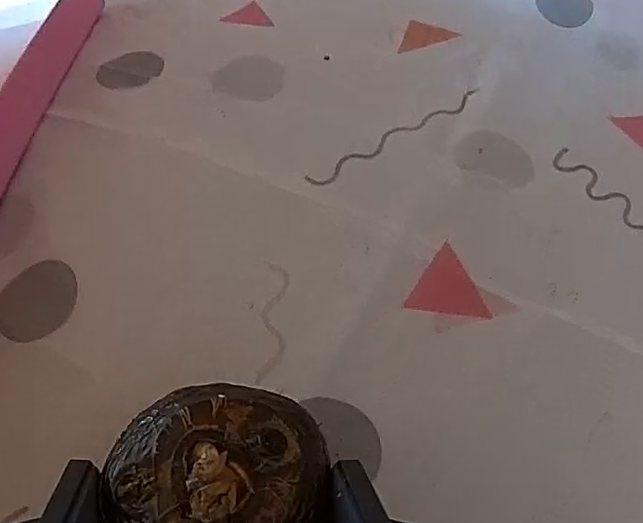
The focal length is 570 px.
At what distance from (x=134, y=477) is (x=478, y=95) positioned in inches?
7.65

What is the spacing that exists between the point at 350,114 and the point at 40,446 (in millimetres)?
160

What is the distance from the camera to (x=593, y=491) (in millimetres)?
134

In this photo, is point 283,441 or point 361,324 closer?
point 283,441

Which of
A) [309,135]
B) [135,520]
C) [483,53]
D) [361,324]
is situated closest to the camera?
[135,520]

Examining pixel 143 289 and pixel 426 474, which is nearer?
pixel 426 474

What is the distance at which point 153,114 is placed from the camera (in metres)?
0.219

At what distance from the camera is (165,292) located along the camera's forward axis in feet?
0.559

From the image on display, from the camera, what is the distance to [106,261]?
0.583 ft

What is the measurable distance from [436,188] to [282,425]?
0.372ft

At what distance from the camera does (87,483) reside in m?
0.098

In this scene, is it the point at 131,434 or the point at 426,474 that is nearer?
the point at 131,434

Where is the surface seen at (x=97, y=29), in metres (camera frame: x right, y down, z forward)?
(-0.110, -0.123, 0.263)

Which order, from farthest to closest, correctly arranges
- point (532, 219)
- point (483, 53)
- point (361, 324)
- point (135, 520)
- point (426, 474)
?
point (483, 53)
point (532, 219)
point (361, 324)
point (426, 474)
point (135, 520)

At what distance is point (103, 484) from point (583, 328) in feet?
0.461

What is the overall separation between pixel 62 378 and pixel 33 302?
0.032m

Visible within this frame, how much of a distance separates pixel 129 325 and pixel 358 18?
0.181 metres

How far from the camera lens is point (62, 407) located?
0.148 m

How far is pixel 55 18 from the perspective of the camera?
226mm

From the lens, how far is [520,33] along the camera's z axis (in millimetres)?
249

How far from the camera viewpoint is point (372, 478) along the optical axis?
0.138 m

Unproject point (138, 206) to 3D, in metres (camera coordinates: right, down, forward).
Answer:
(-0.063, -0.020, 0.191)

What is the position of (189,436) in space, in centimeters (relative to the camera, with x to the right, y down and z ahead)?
(-2.5, 3.3, 10.3)
